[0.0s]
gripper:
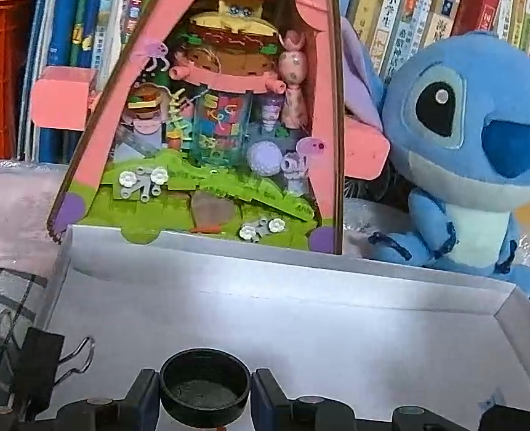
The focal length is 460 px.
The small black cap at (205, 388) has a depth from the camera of 155 mm.
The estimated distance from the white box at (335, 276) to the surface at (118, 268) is 119 mm.
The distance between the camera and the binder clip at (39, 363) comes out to 145 mm.
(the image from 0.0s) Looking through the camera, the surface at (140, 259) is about 232 mm away.
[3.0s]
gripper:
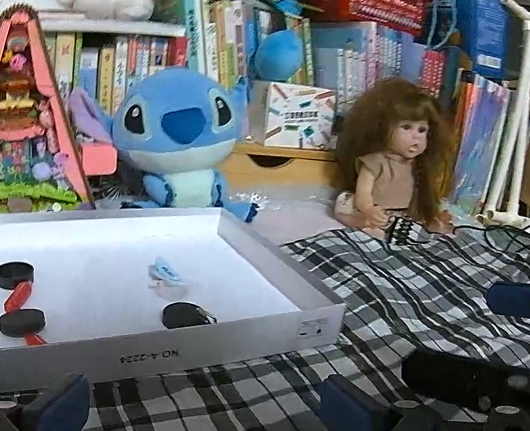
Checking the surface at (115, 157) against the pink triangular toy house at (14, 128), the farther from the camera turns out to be the surface at (115, 157).
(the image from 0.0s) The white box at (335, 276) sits 256 mm from the camera.
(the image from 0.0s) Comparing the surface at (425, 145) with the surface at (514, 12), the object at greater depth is the surface at (514, 12).
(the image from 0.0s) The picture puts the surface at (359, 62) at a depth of 303 mm.
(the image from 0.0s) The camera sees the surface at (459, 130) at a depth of 265 mm.
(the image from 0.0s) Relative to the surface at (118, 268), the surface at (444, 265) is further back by 85 mm.
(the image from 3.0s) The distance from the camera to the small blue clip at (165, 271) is 385 mm.
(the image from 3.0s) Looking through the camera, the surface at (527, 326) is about 440 mm away.
